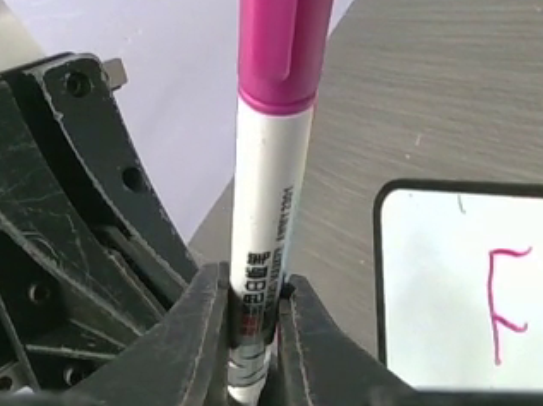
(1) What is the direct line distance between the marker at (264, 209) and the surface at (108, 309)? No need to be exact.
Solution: 92 millimeters
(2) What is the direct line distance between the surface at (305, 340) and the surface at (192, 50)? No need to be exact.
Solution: 704 millimeters
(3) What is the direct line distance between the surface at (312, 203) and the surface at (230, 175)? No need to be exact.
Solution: 213 millimeters
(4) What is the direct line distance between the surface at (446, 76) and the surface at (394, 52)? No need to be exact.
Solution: 93 millimeters
